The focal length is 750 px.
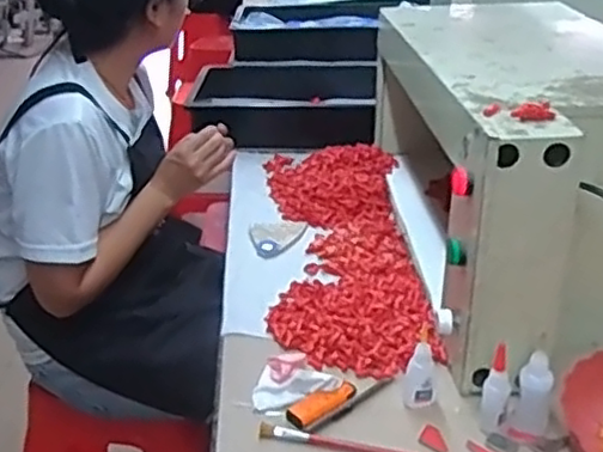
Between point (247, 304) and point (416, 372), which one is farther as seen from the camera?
point (247, 304)

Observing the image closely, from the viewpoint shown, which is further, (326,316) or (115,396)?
(115,396)

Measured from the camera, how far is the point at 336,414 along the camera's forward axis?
785 mm

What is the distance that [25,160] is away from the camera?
3.127 feet

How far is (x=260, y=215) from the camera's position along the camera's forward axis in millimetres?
1219

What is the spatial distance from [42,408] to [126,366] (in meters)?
0.250

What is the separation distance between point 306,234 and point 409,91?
1.259 feet

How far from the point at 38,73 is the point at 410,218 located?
596 mm

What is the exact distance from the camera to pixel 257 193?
1.301 meters

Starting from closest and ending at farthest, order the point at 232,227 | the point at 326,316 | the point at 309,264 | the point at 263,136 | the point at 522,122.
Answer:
the point at 522,122 < the point at 326,316 < the point at 309,264 < the point at 232,227 < the point at 263,136

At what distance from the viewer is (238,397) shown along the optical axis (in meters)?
0.801

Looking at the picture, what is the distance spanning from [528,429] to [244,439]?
0.275 metres

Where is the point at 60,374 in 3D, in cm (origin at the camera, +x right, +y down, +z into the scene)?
(-37.2, 22.9, 113.6)

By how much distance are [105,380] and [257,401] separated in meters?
0.434

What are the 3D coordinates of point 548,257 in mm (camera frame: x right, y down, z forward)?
(231, 28, 777)

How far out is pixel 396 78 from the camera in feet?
4.629

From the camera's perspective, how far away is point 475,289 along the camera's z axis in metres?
0.780

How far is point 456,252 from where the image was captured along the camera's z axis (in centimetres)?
80.2

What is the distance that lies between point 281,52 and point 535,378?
50.30 inches

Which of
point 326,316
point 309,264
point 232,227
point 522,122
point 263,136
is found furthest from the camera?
point 263,136

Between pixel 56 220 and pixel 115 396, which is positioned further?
pixel 115 396

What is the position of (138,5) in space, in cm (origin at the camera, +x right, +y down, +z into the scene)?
(-23.8, -32.2, 105.4)

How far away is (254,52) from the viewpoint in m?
1.857
